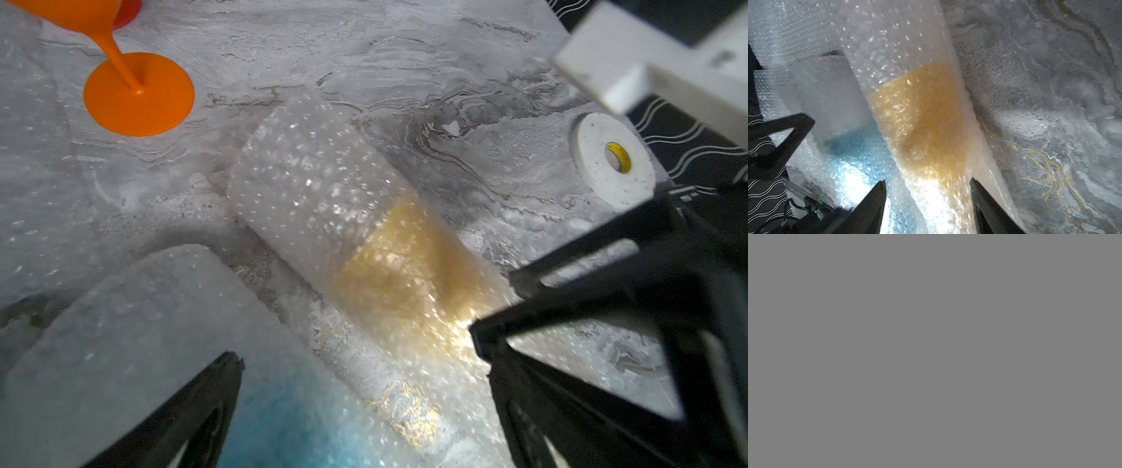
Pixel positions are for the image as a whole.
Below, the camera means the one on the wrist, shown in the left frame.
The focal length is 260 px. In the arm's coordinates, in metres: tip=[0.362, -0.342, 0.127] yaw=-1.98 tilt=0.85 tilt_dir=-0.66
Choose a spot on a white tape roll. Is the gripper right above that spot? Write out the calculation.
White tape roll: pixel (613, 159)
Where the gripper would land: (329, 348)
Offset right in the image ~ 0.369 m
Offset up in the image ~ 0.209 m
Image right, in the arm's axes = (cos(yaw), sin(yaw)) = (cos(-1.98), sin(-1.98)) = (-0.398, -0.917)
Image up, in the arm's axes = (-sin(yaw), cos(yaw)) = (0.917, -0.398)
Move = offset right * image right + offset up * image up = 0.369 * (-0.398, -0.917) + 0.209 * (0.917, -0.398) = (0.045, -0.422) m
New position = tip + move = (0.362, -0.342) + (0.045, -0.422) = (0.407, -0.764) m
Length of the move = sqrt(0.045**2 + (-0.422)**2) = 0.424 m
Lined up (within 0.02 m)? 0.424 >= 0.02, so no
